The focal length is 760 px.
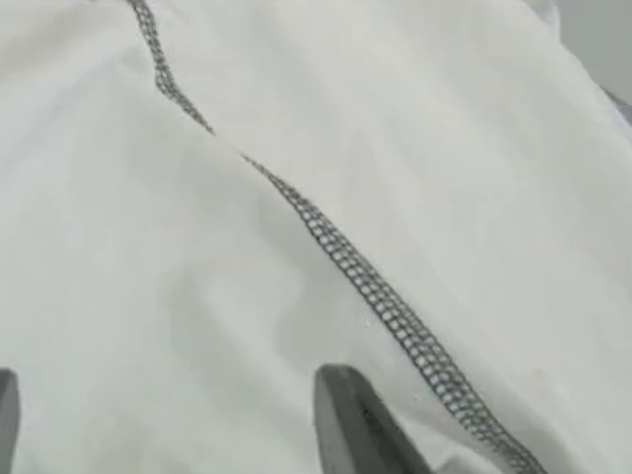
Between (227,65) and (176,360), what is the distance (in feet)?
0.35

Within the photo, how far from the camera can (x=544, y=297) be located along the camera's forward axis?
0.29 metres

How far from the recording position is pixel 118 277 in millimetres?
175

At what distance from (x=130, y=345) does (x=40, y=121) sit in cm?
5.8

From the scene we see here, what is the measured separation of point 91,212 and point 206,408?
55 millimetres

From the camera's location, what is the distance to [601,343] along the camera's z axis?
29.2 centimetres

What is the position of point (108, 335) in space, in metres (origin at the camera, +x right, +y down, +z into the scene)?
(-0.046, 0.022, 0.166)

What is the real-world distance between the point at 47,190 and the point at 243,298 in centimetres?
5.5

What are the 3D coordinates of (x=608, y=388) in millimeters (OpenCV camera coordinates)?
(97, 52, 281)

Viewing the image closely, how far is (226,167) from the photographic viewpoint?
8.20 inches

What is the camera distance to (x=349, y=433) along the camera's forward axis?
0.337 ft

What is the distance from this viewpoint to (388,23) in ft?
0.99

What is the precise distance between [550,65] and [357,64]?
79 millimetres

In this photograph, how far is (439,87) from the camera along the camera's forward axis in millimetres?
304

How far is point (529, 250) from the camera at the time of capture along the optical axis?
0.29 m

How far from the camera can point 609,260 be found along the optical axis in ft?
1.02

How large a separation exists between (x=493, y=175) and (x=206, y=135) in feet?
0.42

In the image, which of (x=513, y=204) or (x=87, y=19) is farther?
(x=513, y=204)

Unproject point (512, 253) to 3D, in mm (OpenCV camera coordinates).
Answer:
(65, 7, 286)
